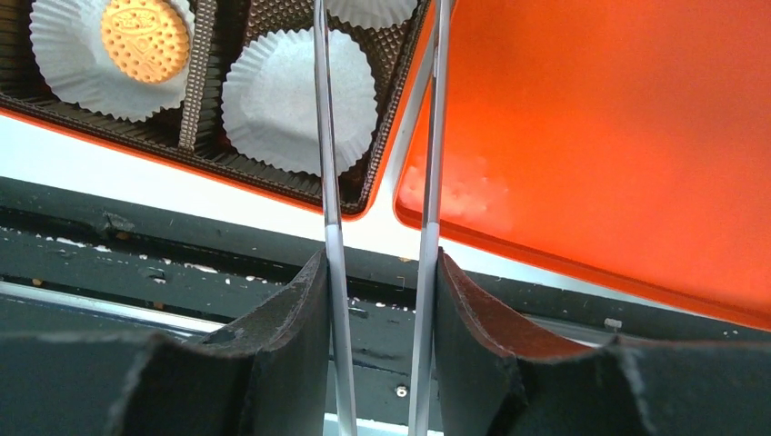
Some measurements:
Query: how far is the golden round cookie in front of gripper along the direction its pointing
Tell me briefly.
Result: 13.9 centimetres along the approach axis.
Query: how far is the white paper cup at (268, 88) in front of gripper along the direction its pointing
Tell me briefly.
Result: 12.8 centimetres along the approach axis.
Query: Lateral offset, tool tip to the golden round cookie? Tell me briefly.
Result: Just about 13.7 centimetres left.
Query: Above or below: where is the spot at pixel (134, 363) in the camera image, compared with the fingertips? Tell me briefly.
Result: In the camera image, the spot at pixel (134, 363) is below the fingertips.
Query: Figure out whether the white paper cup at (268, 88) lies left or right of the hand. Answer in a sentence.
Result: For the white paper cup at (268, 88), it's left.
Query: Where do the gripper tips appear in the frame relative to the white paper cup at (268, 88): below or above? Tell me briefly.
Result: The gripper tips appear below the white paper cup at (268, 88) in the frame.
